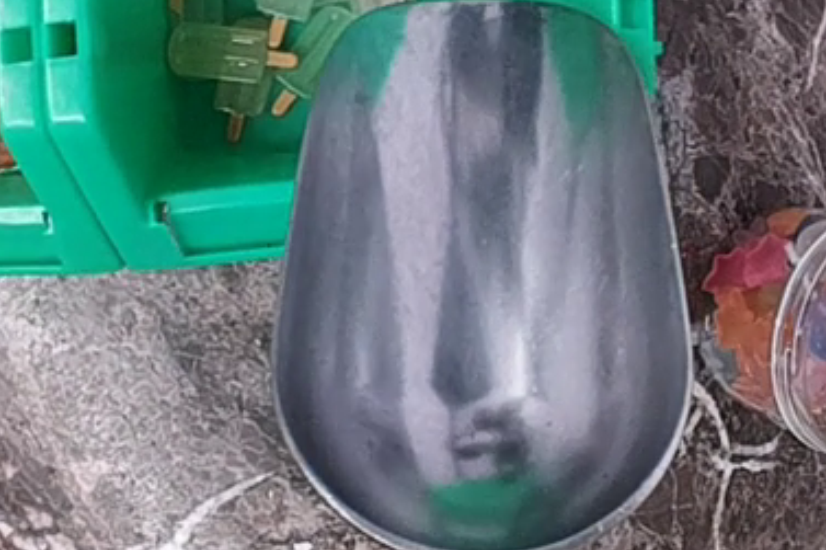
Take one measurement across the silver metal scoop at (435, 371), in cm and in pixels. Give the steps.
Real size ≈ 5.6 cm
Edges: (277, 371), (691, 371)
Size in pixels = 691 − 277 = 414 px
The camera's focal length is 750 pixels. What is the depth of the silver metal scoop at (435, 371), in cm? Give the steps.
Depth = focal length × real size ÷ size in pixels = 750 × 5.6 ÷ 414 = 10.1 cm
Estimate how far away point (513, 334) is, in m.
0.096
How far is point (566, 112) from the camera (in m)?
0.115
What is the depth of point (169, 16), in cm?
18.8
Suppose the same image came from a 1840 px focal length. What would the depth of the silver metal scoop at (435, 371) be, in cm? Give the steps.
Depth = focal length × real size ÷ size in pixels = 1840 × 5.6 ÷ 414 = 24.9 cm
